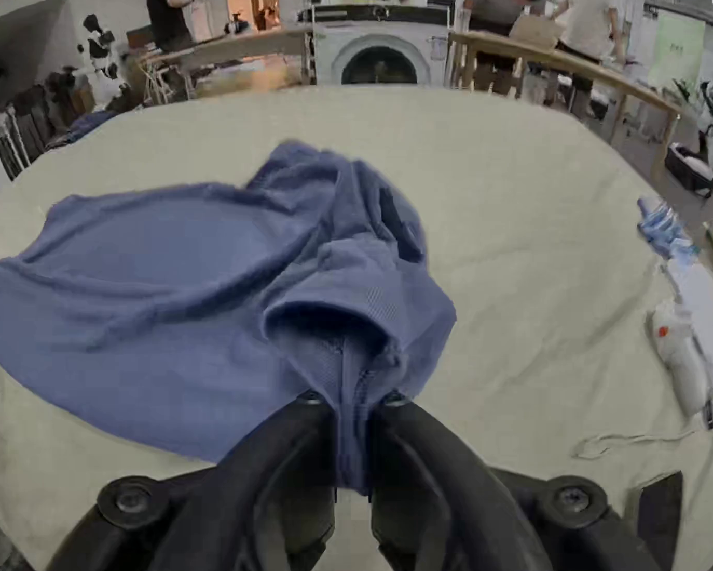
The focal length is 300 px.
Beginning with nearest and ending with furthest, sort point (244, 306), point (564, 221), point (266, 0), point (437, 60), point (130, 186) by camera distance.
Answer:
point (244, 306) < point (564, 221) < point (130, 186) < point (437, 60) < point (266, 0)

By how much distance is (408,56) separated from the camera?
3.249ft

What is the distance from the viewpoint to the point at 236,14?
86.06 inches

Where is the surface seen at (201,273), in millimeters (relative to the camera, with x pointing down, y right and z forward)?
(-8, -133, 230)

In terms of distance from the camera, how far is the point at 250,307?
205 mm

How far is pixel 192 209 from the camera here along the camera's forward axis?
0.322m

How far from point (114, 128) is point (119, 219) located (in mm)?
722

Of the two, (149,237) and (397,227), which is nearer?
(397,227)

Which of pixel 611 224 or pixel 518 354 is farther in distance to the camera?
pixel 611 224

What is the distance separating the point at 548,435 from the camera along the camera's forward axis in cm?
17.8

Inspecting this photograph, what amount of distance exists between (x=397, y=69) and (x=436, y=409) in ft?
4.429

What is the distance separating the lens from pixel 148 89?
2931mm

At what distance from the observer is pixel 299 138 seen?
47.4 centimetres

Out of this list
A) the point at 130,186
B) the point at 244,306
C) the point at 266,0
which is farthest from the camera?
the point at 266,0

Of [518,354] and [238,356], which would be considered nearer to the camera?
[238,356]

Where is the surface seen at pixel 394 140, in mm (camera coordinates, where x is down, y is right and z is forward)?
(-248, 67, 464)

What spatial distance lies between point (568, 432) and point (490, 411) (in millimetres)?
72

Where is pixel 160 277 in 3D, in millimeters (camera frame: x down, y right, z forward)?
(-3, -182, 236)

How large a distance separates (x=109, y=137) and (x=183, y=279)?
0.822 metres

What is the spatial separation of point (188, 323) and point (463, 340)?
0.223 m

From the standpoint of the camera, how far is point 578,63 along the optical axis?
83.7 centimetres

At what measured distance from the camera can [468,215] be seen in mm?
332

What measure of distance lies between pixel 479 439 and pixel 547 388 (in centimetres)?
7.4
